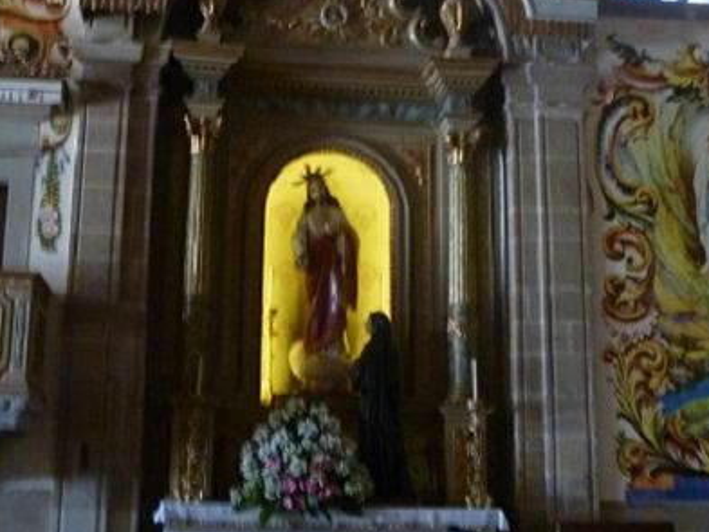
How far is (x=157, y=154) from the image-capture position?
8624mm

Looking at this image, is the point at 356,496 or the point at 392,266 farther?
the point at 392,266

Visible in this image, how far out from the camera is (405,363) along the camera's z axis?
8.61 metres

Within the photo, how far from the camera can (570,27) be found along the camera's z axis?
9.00 m

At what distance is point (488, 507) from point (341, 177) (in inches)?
108

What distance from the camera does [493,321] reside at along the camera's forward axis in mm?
8773

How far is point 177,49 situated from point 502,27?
251cm

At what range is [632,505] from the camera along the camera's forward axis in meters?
8.53

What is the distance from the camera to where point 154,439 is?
817 centimetres

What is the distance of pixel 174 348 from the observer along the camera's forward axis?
329 inches

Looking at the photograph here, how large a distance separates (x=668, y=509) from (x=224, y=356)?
3.34m

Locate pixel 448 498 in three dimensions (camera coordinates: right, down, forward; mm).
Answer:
(639, 1601, 8189)

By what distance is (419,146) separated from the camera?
9.02 metres

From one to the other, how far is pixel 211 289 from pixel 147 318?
0.53 meters

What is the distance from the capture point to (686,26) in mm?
9428

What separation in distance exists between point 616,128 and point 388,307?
7.38 ft

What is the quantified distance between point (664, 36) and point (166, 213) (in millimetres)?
4162

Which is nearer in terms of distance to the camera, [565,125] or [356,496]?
[356,496]

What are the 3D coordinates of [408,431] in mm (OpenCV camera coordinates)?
(382, 1188, 8487)

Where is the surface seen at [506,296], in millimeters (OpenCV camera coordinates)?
(1107, 223, 8718)
